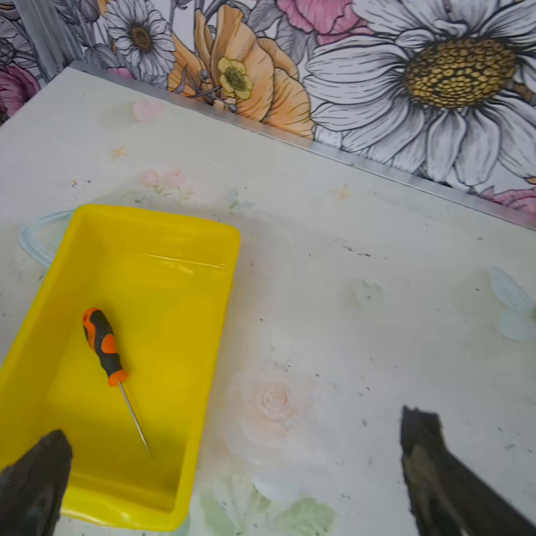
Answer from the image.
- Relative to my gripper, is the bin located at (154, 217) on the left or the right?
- Left
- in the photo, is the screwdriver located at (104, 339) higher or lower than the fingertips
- Higher
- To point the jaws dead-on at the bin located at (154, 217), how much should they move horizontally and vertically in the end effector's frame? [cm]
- 8.4 cm left / 4.2 cm down
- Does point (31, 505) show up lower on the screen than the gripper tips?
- Yes
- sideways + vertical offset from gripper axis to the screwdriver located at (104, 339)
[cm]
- 13.2 cm left / 14.1 cm down
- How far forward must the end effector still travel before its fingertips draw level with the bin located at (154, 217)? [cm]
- 27.5 cm
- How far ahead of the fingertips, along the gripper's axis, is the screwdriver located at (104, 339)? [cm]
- 21.0 cm
